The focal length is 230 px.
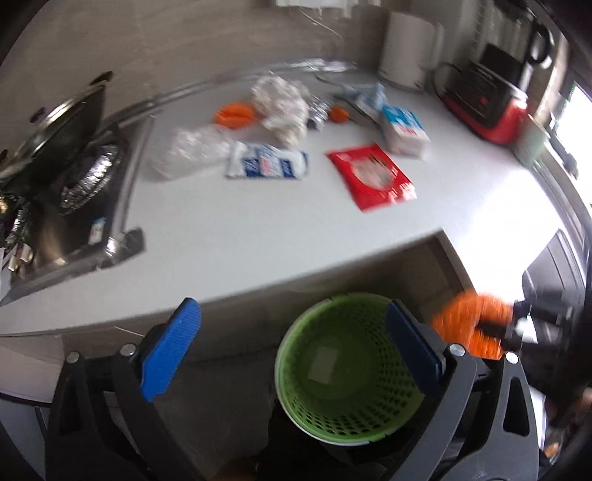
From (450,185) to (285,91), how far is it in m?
0.341

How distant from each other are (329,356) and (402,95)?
724 mm

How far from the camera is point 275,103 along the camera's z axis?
366mm

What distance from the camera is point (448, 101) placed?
1.439 ft

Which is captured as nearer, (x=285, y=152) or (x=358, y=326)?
(x=285, y=152)

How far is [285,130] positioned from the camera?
0.319 metres

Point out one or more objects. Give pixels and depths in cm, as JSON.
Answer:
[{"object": "green perforated wastebasket", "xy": [347, 369], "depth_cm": 51.3}, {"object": "milk carton", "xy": [403, 129], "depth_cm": 30.0}, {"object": "red packet", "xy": [372, 175], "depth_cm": 29.2}, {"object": "white counter", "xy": [240, 229], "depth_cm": 25.8}]

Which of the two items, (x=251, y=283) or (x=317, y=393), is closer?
(x=251, y=283)

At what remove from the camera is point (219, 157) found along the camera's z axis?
31.1 centimetres

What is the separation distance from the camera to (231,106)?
0.344 metres

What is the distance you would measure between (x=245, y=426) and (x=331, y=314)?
0.806m

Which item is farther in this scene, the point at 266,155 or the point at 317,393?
the point at 317,393

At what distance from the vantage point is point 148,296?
0.217m

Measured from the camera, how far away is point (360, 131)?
1.180 feet

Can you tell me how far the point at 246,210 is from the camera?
272 millimetres

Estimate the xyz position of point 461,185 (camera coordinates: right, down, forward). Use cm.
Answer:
(28.4, -9.2, 29.6)

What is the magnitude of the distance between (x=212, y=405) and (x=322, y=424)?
77.3cm

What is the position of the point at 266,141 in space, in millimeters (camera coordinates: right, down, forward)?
(-40, -160, 344)
